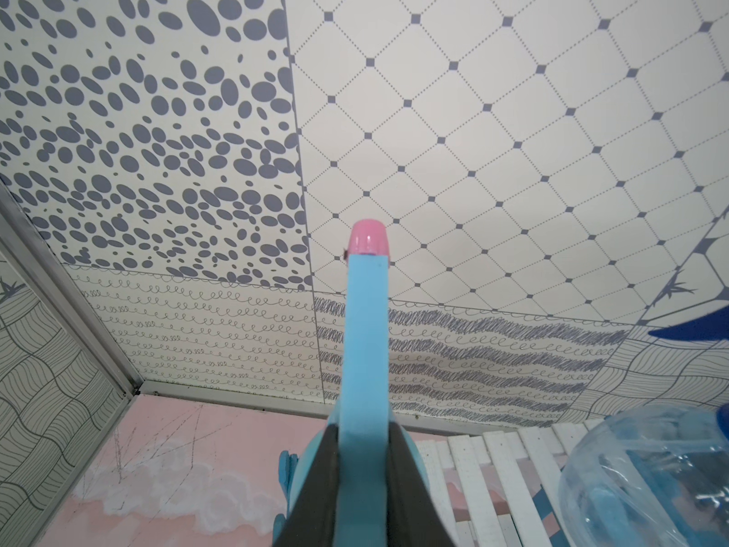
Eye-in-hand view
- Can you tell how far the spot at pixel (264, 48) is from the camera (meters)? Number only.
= 0.254
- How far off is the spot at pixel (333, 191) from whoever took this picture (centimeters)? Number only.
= 32.7
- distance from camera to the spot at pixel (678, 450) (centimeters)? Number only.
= 15.9
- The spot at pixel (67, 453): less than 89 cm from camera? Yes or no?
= yes
